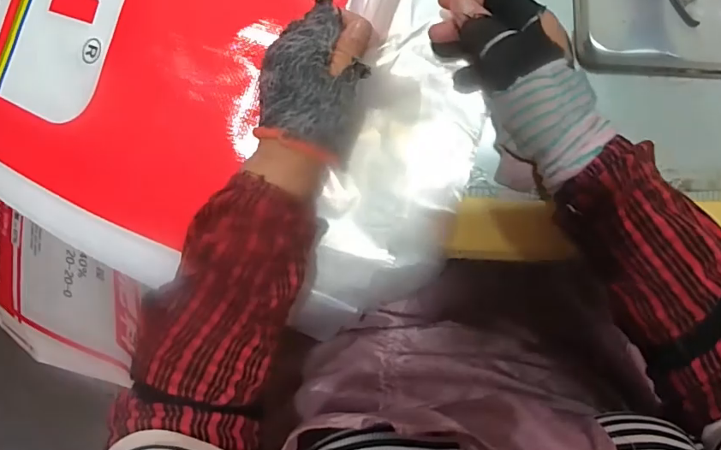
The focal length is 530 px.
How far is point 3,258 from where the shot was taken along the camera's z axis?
102.7 cm

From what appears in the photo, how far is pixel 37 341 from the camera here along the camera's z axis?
3.415 ft

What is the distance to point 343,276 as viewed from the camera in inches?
16.42

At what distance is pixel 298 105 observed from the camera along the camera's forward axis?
12.86 inches

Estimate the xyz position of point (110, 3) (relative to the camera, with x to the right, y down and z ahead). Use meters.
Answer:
(-0.221, -0.181, 0.390)

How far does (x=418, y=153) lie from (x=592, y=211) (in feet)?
0.49

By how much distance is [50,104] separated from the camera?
406 millimetres

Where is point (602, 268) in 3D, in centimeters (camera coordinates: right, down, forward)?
(14.8, 3.3, 30.2)

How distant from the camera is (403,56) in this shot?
1.262 feet

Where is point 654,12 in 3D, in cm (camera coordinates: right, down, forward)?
(20.5, -13.7, 30.1)

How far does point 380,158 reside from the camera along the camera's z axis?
0.41 metres

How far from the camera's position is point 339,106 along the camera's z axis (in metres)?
0.34

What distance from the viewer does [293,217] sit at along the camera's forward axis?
0.35m

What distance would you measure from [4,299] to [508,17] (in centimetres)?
124.6
